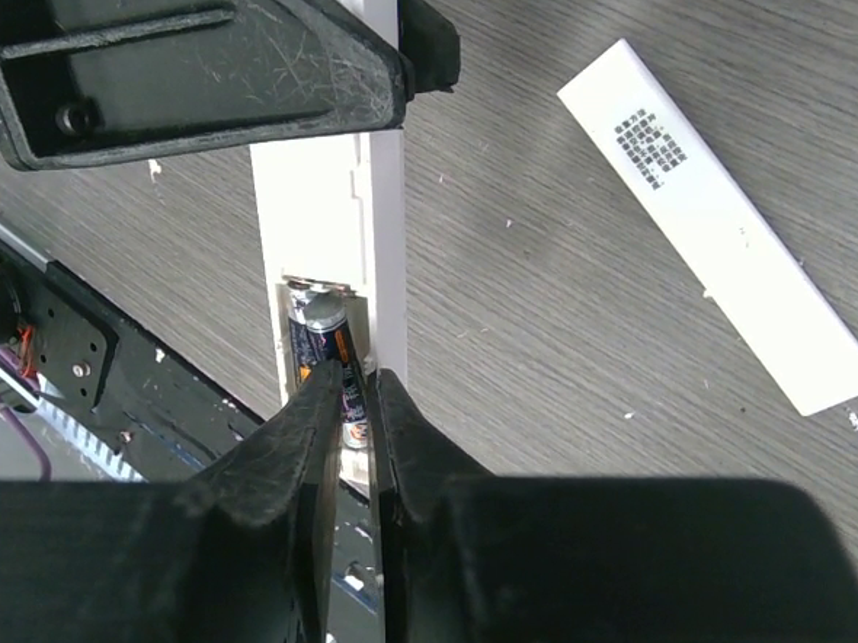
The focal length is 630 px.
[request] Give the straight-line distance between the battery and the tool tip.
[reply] 0.012 m
